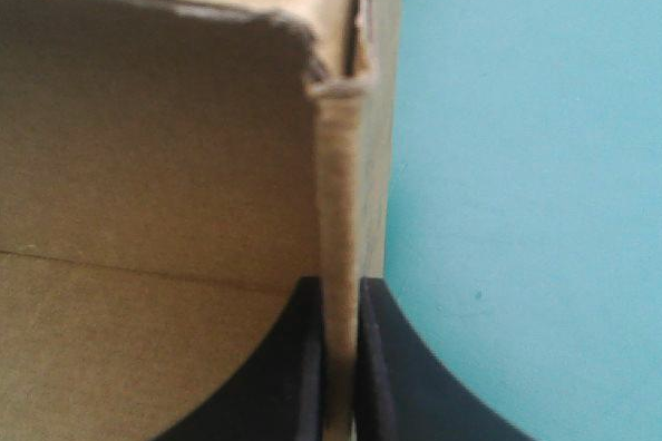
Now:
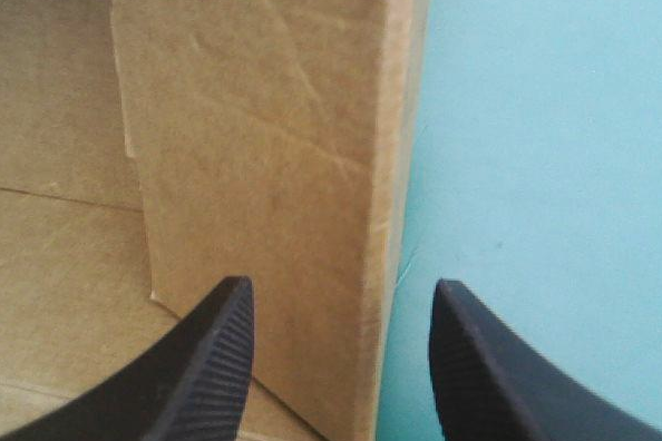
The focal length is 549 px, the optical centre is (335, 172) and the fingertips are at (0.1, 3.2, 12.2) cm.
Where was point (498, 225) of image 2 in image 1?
[479, 271]
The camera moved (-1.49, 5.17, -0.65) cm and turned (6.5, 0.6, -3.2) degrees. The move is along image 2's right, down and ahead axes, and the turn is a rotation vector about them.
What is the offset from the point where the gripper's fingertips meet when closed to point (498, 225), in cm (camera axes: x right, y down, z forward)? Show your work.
Match in image 1: (479, 271)
Lens distortion: small
With the camera's turn undone = (479, 271) rotated by (-6.5, -0.6, 3.2) degrees = (469, 345)
Disparity in y = 345 - 225 = 120 px
Pixels from centre = 345 - 172 = 173 px
Depth = (focal length * move down - pixels from centre * move ahead) / disparity = (549 * 5.17 - 173 * (-0.65)) / 120 = (2838.33 - (-112.45)) / 120 = 2950.78 / 120 = 24.6 cm
Right of the camera = (x - centre x) * depth / focal length = (498 - 335) * 24.6 / 549 = 7.3 cm
Down from the camera = (y - centre y) * depth / focal length = (225 - 172) * 24.6 / 549 = 2.4 cm
Offset = (right, down, depth) - fingertips = (7.3, 2.4, 24.6) - (0.1, 3.2, 12.2) = (7.2, -0.8, 12.4) cm
Between the fingers? no
